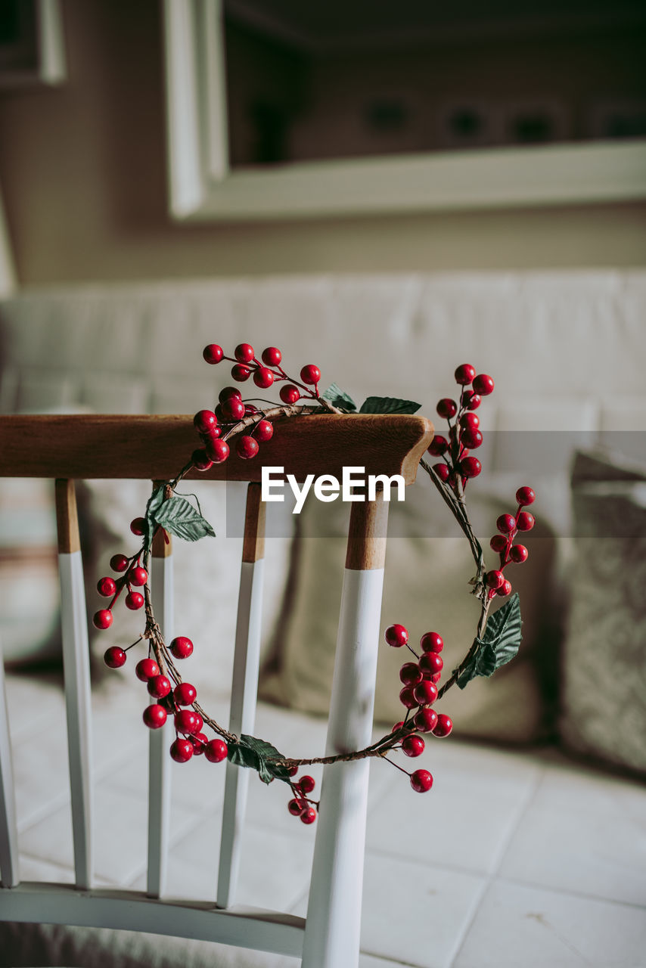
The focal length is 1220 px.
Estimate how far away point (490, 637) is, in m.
0.890
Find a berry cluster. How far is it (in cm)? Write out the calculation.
Position in the image: (418, 699)
Endpoints: (403, 625), (422, 792)
Size in pixels = sqrt((422 - 403)^2 + (792 - 625)^2) = 168 px
Actual size ≈ 11.9 cm
Depth = focal length * actual size / size in pixels = 1220 * 11.9 / 168 = 86.4 cm
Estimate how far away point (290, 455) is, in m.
0.894
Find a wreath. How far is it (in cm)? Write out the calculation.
Position in the image: (194, 528)
Endpoints: (186, 761), (461, 366)
Size in pixels = sqrt((461 - 186)^2 + (761 - 366)^2) = 481 px
Actual size ≈ 34.7 cm
Depth = focal length * actual size / size in pixels = 1220 * 34.7 / 481 = 88.0 cm
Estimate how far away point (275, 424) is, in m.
0.897
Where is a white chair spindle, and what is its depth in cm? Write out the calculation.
Position in the image: (242, 690)
Endpoints: (225, 907), (259, 486)
Size in pixels = sqrt((259 - 225)^2 + (907 - 486)^2) = 422 px
Actual size ≈ 32.8 cm
Depth = focal length * actual size / size in pixels = 1220 * 32.8 / 422 = 94.8 cm
